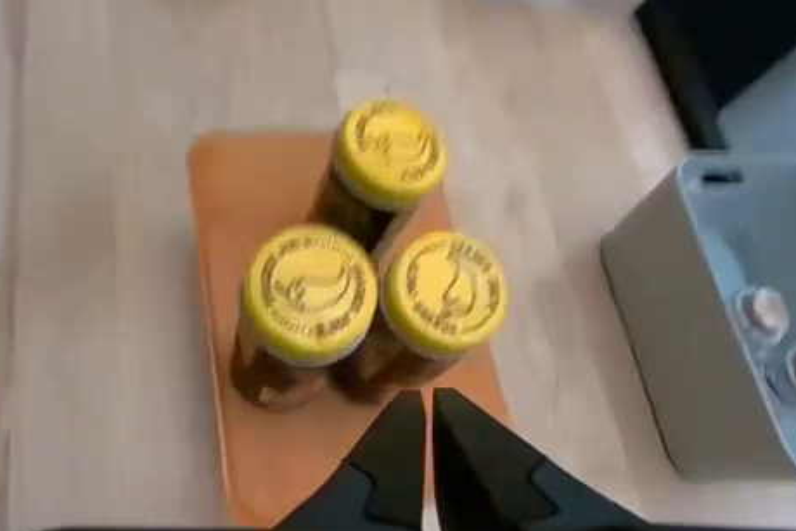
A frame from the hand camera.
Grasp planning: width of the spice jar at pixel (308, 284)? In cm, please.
The spice jar at pixel (308, 284) has a width of 4 cm.

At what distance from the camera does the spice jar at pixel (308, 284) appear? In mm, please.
Seen from the camera, the spice jar at pixel (308, 284) lies at a depth of 198 mm.

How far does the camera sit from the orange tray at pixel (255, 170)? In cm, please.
The orange tray at pixel (255, 170) sits 26 cm from the camera.

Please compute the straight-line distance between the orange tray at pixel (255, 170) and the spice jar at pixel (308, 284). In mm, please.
The spice jar at pixel (308, 284) lies at a distance from the orange tray at pixel (255, 170) of about 93 mm.

